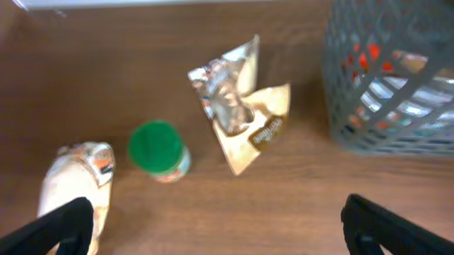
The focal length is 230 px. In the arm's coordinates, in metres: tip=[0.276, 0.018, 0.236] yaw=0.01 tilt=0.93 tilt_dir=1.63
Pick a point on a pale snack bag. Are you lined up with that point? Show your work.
Pale snack bag: at (246, 112)
Going straight down, the gripper lands at: (237, 234)
Offset right in the picture ≈ 0.017 m
Offset up in the picture ≈ 0.170 m
Picture right, in the arm's axes = (cos(yaw), sin(yaw)) = (cos(0.01), sin(0.01)) = (1.000, 0.010)
Picture up, in the arm's axes = (-sin(yaw), cos(yaw)) = (-0.010, 1.000)
Move = offset right · picture right + offset up · picture up = 0.017 · (1.000, 0.010) + 0.170 · (-0.010, 1.000) = (0.015, 0.170) m
Target = tip + move = (0.276, 0.018) + (0.015, 0.170) = (0.291, 0.188) m
Length of the move = √(0.015² + 0.170²) = 0.171 m
Lined up (within 0.02 m)? 0.171 ≥ 0.02, so no
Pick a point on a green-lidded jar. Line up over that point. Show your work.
Green-lidded jar: at (159, 154)
Going straight down, the gripper lands at: (237, 234)
Offset right in the picture ≈ -0.094 m
Offset up in the picture ≈ 0.087 m
Picture right, in the arm's axes = (cos(yaw), sin(yaw)) = (cos(0.01), sin(0.01)) = (1.000, 0.010)
Picture up, in the arm's axes = (-sin(yaw), cos(yaw)) = (-0.010, 1.000)
Move = offset right · picture right + offset up · picture up = -0.094 · (1.000, 0.010) + 0.087 · (-0.010, 1.000) = (-0.095, 0.086) m
Target = tip + move = (0.276, 0.018) + (-0.095, 0.086) = (0.181, 0.104) m
Length of the move = √((-0.095)² + 0.086²) = 0.128 m
Lined up before moving (within 0.02 m)? 0.128 ≥ 0.02, so no
